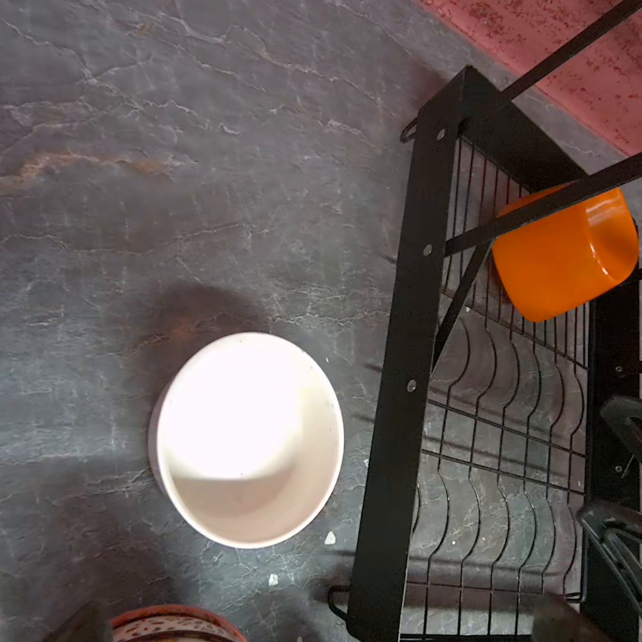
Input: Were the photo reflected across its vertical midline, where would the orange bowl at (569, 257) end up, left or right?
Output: Left
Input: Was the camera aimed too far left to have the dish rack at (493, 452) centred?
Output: Yes
